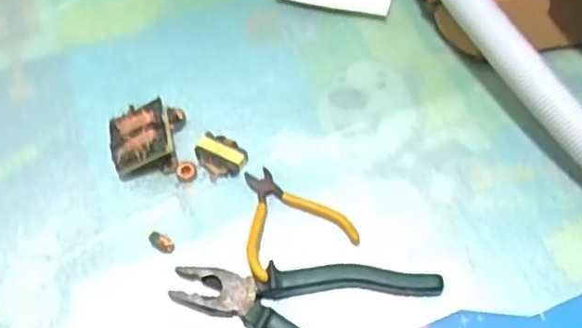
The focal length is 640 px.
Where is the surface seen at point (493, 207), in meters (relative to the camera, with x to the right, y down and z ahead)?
(0.162, 0.035, 0.519)

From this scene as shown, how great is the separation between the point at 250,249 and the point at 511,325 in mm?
201

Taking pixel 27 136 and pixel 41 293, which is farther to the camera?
pixel 27 136

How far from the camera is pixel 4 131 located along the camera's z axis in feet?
1.835

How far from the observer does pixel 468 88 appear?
56.8 cm

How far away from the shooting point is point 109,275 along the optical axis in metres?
0.500

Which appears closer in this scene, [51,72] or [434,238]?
[434,238]

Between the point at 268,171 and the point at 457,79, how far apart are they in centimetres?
18.9

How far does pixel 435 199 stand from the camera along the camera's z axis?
1.721ft

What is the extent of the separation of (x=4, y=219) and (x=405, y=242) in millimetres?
324

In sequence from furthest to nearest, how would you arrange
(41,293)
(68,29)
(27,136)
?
(68,29), (27,136), (41,293)

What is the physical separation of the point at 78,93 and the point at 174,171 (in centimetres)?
12.6

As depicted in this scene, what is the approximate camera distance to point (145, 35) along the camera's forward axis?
2.001ft

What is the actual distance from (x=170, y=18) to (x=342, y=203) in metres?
0.254

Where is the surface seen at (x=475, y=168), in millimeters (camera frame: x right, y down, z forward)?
(152, 4, 533)

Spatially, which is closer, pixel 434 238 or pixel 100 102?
pixel 434 238

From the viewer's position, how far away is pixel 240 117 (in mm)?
565

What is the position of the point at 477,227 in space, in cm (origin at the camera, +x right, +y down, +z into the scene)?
(14.8, 5.0, 51.3)

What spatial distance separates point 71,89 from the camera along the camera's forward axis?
582mm

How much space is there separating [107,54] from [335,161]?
0.239 metres

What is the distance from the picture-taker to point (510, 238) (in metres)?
0.507

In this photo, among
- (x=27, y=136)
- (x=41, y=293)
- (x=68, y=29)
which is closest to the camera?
(x=41, y=293)

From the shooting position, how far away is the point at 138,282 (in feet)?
1.633
